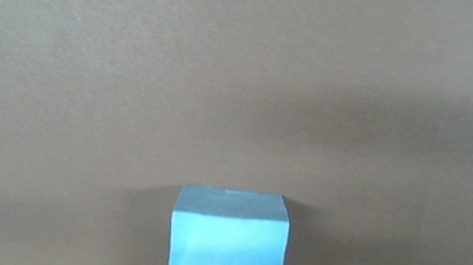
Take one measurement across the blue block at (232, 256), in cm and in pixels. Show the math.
True size ≈ 6.0 cm
Endpoints: (170, 250), (283, 261)
Size in pixels = √((283 − 170)² + (261 − 250)²) = 114 px
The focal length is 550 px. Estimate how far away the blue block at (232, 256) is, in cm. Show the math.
Depth = focal length × true size ÷ size in pixels = 550 × 6.0 ÷ 114 = 28.9 cm
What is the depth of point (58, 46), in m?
0.318
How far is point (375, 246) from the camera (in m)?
0.345
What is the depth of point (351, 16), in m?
0.314
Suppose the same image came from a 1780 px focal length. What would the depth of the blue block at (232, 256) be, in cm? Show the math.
Depth = focal length × true size ÷ size in pixels = 1780 × 6.0 ÷ 114 = 93.7 cm
